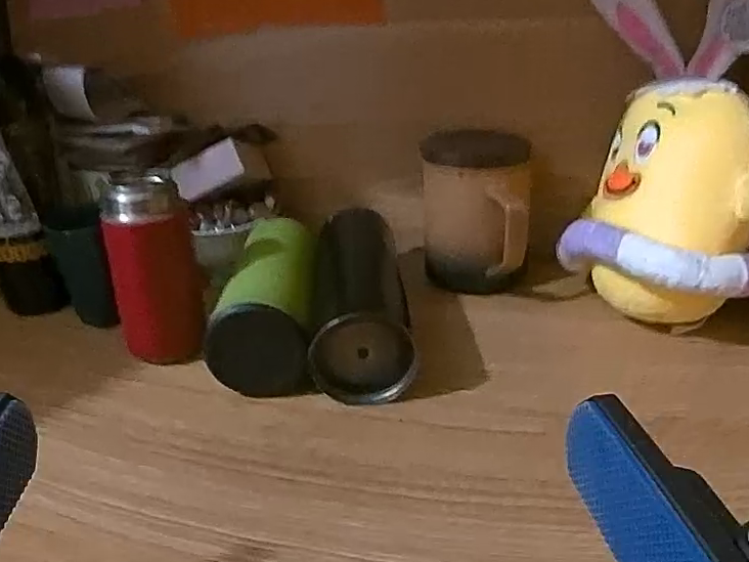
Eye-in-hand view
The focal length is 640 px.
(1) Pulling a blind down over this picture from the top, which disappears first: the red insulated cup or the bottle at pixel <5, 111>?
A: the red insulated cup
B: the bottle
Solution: B
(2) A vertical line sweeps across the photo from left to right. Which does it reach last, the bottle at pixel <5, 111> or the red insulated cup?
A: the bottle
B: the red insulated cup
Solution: B
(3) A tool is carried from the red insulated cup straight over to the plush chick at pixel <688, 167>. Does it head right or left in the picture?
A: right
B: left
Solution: A
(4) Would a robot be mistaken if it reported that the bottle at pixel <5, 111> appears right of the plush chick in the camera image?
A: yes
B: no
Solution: A
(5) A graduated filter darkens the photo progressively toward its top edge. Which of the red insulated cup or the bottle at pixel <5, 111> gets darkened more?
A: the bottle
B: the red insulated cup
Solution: A
